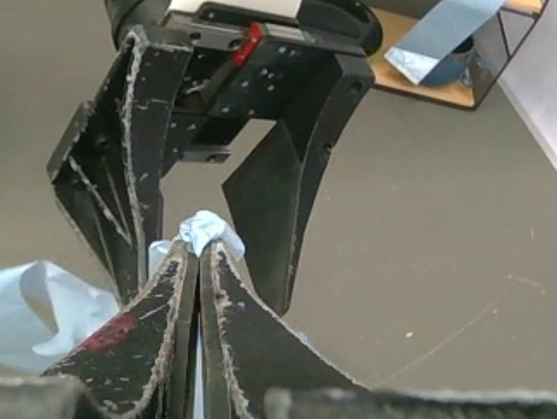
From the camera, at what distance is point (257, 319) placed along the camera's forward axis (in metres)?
0.100

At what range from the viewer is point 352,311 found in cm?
67.4

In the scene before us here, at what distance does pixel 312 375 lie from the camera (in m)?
0.081

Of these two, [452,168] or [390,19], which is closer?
[452,168]

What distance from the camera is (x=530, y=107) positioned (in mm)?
950

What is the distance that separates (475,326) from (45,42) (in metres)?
0.571

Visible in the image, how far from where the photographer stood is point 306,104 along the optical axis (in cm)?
30.2

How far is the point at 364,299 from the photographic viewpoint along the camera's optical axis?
2.252ft

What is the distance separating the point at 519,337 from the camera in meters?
0.713

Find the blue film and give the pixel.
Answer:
[223,237]

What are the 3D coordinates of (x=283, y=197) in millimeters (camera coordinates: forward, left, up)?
(312, -2, 6)

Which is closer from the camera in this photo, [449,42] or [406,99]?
[449,42]

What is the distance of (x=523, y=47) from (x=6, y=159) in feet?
2.313

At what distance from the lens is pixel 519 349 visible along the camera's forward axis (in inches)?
27.74

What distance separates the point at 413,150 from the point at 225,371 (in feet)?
2.534

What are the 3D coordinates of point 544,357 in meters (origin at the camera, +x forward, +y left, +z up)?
(0.708, -0.263, -0.146)

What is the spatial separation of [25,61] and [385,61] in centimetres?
44.5

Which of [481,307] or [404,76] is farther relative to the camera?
[404,76]
